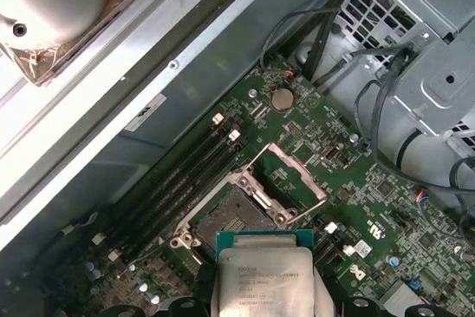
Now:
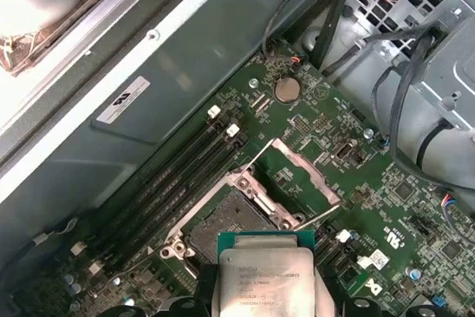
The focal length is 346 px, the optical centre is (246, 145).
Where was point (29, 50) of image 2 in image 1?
[52, 63]
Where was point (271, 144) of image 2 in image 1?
[268, 148]
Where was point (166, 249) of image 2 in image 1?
[176, 240]
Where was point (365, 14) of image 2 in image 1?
[351, 32]
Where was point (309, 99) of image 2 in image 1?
[302, 107]
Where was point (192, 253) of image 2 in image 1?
[199, 243]
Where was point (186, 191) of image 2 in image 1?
[193, 188]
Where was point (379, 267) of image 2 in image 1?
[363, 256]
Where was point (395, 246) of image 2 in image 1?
[377, 237]
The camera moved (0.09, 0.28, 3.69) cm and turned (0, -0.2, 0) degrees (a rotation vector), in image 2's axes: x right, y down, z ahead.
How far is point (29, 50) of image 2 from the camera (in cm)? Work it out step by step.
In image 1: (52, 63)
Lens distortion: small
With the camera's turn undone = (52, 63) rotated by (0, 0.2, 0) degrees = (54, 63)
Disparity in x = 54 - 29 = 25 px
Pixels from centre = 54 - 246 = -192 px
Depth = (focal length * move right - pixels from centre * move ahead) / disparity = (346 * 0.09 - (-192) * 3.69) / 25 = (31.14 - (-708.48)) / 25 = 739.62 / 25 = 29.6 cm
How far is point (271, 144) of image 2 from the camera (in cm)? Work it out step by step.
In image 1: (268, 148)
Lens distortion: small
With the camera's turn undone = (268, 148) rotated by (0, 0.2, 0) degrees = (269, 148)
Disparity in y = 148 - 144 = 4 px, too small to triangulate
Depth by eye ~ 27.7 cm
